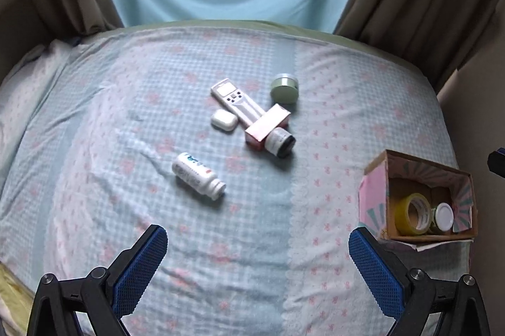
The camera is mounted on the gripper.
Input: Looking at the picture, what's the actual width of the white supplement bottle @ column 189, row 169, in inches? Roughly is fine. Number only.
Output: 2
Input: At what distance from the camera does the yellow tape roll appear, in inches? Roughly is fine. Number only.
Output: 17
